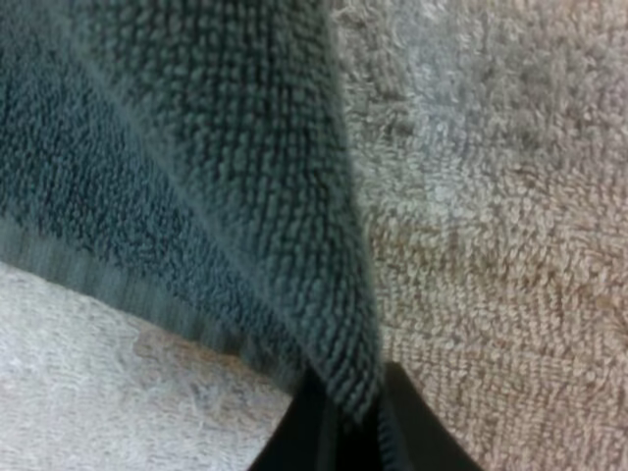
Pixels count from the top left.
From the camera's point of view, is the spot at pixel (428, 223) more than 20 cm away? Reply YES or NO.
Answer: NO
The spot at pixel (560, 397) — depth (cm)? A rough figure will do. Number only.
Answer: 15
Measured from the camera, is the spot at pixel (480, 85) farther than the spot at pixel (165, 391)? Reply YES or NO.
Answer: NO
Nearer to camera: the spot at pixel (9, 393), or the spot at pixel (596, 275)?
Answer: spot at pixel (596, 275)
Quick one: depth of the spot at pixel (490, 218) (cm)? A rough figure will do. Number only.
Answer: 14
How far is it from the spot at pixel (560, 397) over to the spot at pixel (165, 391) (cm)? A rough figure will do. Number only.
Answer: 10
